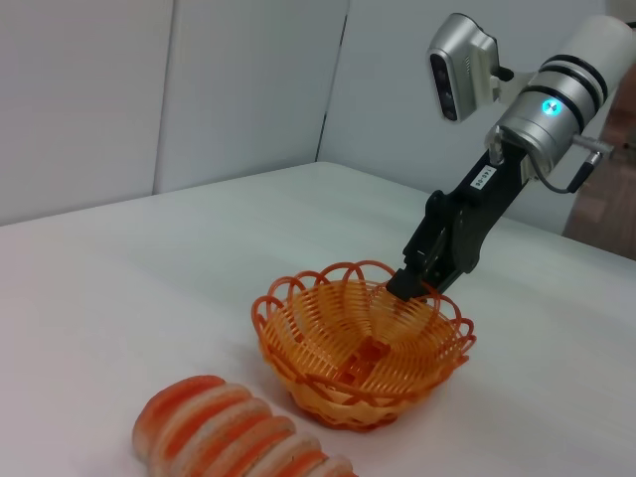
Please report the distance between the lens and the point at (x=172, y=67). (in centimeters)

59.2 centimeters

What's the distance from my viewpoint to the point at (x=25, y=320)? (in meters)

0.366 meters

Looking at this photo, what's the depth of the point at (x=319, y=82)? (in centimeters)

87.8 centimeters

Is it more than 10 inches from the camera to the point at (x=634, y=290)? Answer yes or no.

yes

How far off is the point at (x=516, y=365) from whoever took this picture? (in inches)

17.5 inches

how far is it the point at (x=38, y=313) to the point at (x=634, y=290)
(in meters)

0.591 meters

